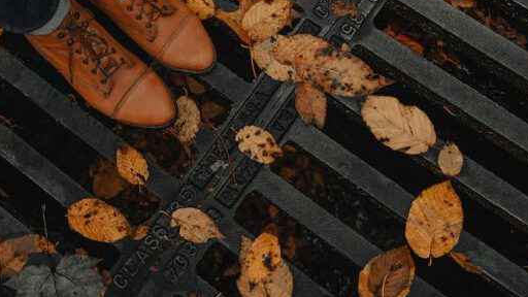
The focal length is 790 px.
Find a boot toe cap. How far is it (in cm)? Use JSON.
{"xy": [146, 103], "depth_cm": 100.4}
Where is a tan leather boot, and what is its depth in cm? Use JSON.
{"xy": [145, 13], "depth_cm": 100.7}
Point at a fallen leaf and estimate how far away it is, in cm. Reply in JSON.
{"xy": [264, 275], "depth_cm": 96.5}
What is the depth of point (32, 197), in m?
1.059
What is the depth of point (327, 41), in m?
1.017
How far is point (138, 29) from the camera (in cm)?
101.4
